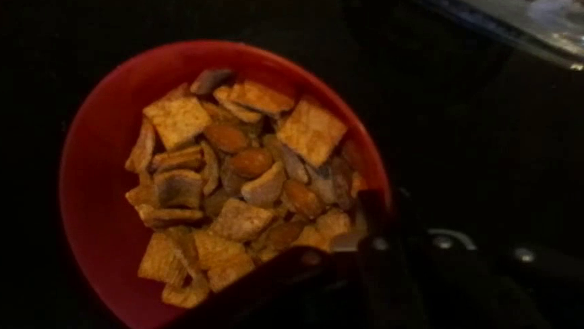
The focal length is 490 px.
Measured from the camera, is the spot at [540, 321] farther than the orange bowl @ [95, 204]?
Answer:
no
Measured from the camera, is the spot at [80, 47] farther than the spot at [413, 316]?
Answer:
yes
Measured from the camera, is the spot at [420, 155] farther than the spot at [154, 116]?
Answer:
yes
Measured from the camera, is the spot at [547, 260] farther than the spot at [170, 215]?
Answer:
no
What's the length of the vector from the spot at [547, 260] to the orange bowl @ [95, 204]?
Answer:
15.6 centimeters
